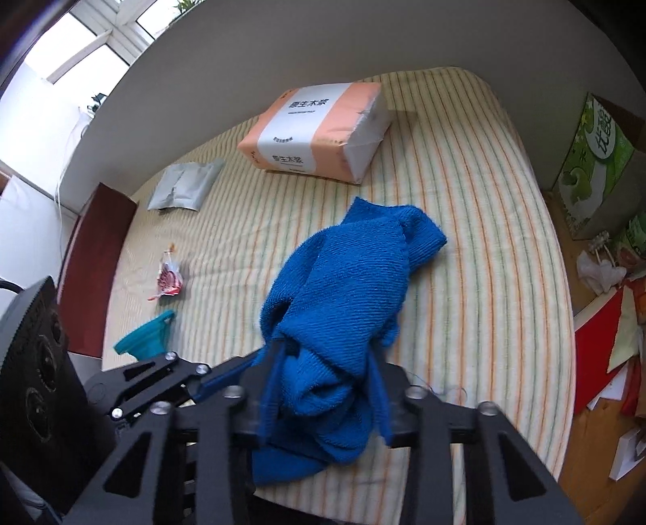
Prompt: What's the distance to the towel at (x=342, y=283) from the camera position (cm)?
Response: 11 centimetres.

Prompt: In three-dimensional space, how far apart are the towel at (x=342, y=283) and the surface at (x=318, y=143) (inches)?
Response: 4 inches.

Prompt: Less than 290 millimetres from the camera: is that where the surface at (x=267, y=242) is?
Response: Yes.

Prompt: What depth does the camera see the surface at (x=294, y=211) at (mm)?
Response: 189 millimetres.

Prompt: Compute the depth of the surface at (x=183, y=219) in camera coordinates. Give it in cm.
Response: 26 centimetres.

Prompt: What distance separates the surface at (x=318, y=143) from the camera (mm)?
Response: 147 millimetres.

